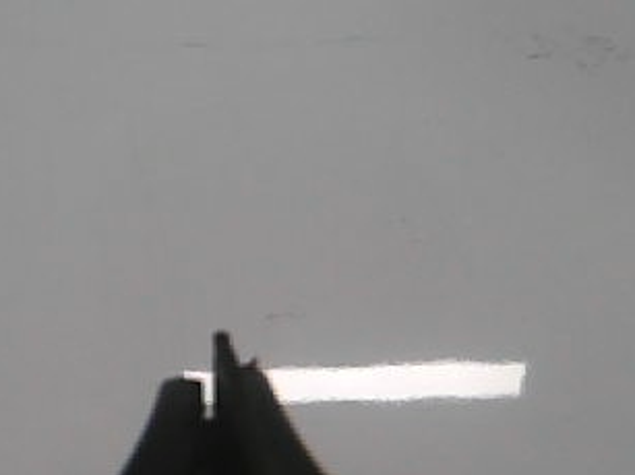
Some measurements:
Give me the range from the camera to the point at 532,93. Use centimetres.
That's 34.8 centimetres.

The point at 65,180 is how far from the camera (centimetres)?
34.6 centimetres or so.

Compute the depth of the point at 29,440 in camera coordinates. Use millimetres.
It's 331 millimetres away.

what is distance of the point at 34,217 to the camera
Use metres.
Estimated at 0.344 metres.

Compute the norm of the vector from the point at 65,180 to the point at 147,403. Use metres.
Close to 0.082 metres.

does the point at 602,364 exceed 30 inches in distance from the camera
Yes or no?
No.

